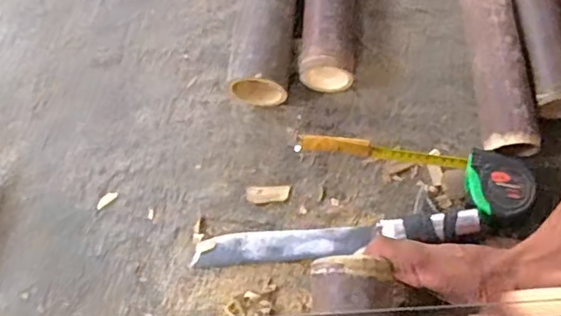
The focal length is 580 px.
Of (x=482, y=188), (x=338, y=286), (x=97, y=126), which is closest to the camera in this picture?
(x=338, y=286)

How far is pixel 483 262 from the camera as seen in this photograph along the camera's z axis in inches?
21.45

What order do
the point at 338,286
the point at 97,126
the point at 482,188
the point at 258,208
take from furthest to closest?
the point at 97,126, the point at 258,208, the point at 482,188, the point at 338,286

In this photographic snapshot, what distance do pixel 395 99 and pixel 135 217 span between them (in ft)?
1.159

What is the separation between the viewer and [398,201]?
2.214ft

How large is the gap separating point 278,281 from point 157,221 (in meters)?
0.169

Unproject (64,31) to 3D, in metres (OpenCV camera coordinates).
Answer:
(-0.307, -0.184, 0.875)

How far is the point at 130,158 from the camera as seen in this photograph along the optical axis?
0.769m

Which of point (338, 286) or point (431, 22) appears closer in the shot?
point (338, 286)

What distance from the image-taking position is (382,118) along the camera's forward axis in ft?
2.368

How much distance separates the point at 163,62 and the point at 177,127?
0.352 ft

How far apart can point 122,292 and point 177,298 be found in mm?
68

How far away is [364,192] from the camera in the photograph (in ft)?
2.251

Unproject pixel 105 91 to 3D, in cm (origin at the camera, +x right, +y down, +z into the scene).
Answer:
(-23.3, -9.2, 81.8)

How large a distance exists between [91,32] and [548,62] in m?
0.629

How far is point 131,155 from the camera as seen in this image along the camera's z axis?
770 mm

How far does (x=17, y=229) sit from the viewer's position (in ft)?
2.491

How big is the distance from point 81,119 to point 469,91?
1.677ft

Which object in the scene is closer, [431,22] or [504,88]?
[504,88]

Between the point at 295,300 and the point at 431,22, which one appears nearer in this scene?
the point at 295,300

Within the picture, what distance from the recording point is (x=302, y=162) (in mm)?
718

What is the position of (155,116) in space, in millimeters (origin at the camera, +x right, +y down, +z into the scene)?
(-160, -56, 786)

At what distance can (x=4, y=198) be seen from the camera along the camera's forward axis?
780mm
